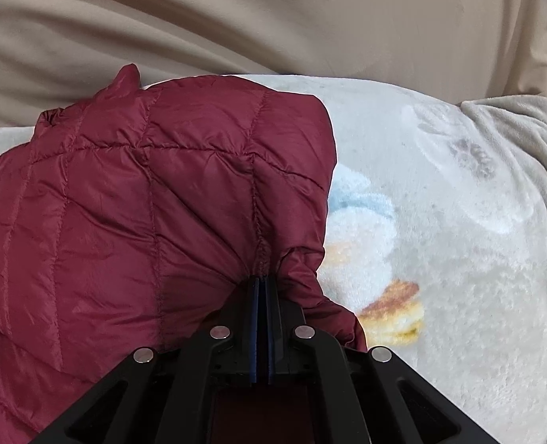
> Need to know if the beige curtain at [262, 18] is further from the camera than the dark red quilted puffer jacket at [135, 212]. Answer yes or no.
Yes.
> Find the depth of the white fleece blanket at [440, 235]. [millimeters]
148 mm.
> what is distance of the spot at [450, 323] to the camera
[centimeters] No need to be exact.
11 cm.
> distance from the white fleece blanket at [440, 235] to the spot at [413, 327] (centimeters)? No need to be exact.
7 cm.
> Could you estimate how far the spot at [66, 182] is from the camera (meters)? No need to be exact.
0.12 m.
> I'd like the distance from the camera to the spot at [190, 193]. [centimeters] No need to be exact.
12 cm.
